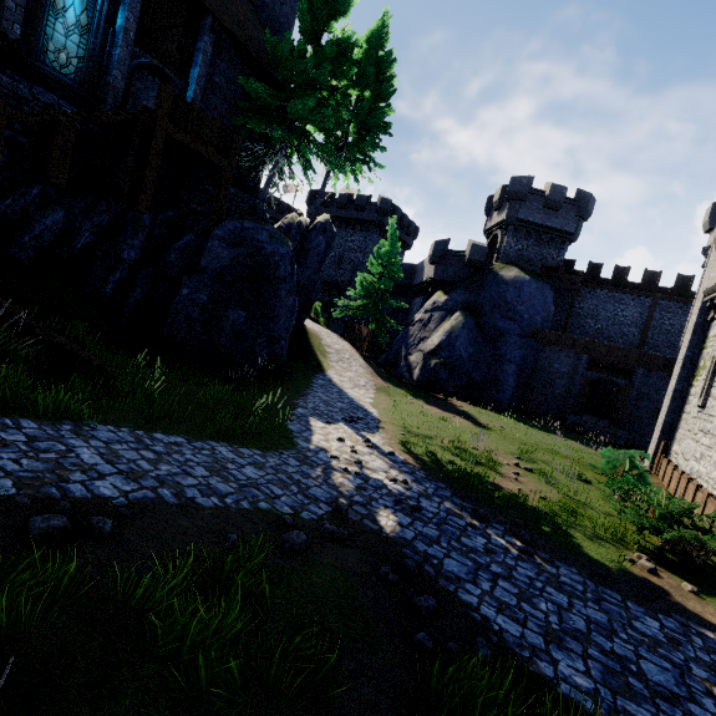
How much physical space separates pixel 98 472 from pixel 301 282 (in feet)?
58.4

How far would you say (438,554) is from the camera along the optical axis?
6992 mm

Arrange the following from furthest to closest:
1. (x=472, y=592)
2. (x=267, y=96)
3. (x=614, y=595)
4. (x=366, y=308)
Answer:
(x=366, y=308) → (x=267, y=96) → (x=614, y=595) → (x=472, y=592)

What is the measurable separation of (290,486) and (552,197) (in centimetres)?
3193

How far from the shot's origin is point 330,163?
1788 cm

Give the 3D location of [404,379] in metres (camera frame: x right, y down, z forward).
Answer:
(3.27, 1.49, 28.97)

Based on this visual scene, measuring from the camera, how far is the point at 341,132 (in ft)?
70.6

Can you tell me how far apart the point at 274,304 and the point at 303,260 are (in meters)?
6.17

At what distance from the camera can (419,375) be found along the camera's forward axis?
27780 millimetres

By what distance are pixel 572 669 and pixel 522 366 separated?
954 inches

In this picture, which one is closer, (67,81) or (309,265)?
(67,81)

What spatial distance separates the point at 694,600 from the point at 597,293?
29.4 metres

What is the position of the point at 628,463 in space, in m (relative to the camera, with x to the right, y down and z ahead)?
(9.95, 3.88, 15.13)

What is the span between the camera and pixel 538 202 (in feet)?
103

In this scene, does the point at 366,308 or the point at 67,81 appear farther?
the point at 366,308

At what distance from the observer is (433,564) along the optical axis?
6648 millimetres

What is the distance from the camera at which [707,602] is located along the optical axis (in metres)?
7.96

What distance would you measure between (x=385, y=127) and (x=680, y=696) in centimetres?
2379

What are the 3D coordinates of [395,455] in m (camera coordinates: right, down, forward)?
(1.05, 2.78, 11.63)

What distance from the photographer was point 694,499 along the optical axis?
1334 centimetres

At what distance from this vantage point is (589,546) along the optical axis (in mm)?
9060

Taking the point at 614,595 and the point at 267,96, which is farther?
the point at 267,96

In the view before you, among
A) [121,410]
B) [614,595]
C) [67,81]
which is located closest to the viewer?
[614,595]
